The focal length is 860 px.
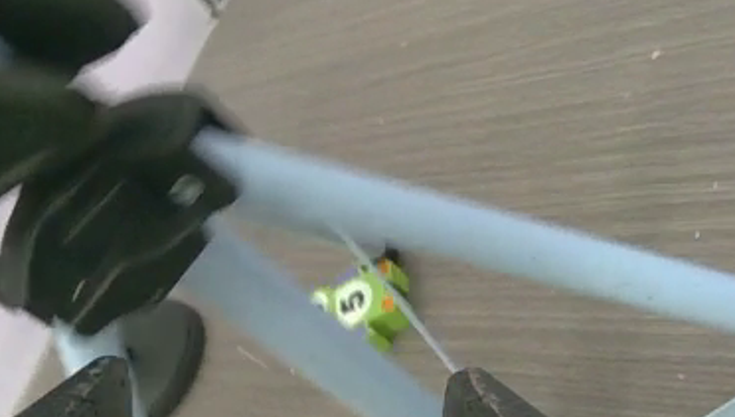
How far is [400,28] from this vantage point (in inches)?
25.47

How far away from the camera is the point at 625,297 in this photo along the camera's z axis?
0.201m

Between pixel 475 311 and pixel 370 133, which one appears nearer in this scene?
pixel 475 311

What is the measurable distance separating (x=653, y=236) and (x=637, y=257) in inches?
8.71

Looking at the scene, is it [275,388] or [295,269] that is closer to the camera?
[275,388]

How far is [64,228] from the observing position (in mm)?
169

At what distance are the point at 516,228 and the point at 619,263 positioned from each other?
2.5cm

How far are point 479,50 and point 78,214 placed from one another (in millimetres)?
438

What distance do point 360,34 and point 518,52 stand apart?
6.55 inches

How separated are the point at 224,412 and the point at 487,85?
0.850 ft

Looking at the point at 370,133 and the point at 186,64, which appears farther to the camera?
the point at 186,64

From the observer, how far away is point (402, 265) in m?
0.496

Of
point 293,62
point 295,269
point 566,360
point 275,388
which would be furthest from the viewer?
point 293,62

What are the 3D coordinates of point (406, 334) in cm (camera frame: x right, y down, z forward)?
(2.0, 6.9, 46.4)

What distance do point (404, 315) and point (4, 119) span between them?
1.110 feet

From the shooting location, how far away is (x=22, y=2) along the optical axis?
164 millimetres

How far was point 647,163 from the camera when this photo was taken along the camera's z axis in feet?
1.438

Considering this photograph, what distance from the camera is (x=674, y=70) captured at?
1.521ft

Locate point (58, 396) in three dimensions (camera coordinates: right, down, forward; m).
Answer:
(-0.045, 0.027, 0.118)

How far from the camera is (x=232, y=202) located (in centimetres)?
17.9

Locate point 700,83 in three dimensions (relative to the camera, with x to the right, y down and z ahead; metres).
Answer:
(0.166, -0.061, 0.448)

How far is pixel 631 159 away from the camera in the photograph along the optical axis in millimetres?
445

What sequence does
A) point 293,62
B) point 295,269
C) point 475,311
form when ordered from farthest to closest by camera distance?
point 293,62 > point 295,269 > point 475,311
